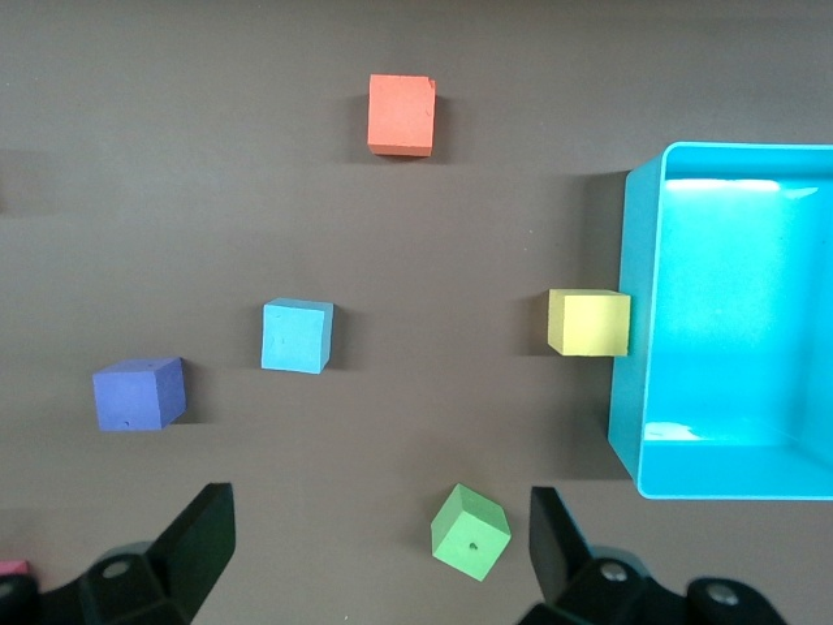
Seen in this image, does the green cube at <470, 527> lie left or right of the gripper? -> right
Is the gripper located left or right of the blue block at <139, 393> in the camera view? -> right
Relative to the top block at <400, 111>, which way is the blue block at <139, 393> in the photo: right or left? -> left
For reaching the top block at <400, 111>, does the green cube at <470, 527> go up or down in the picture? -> up
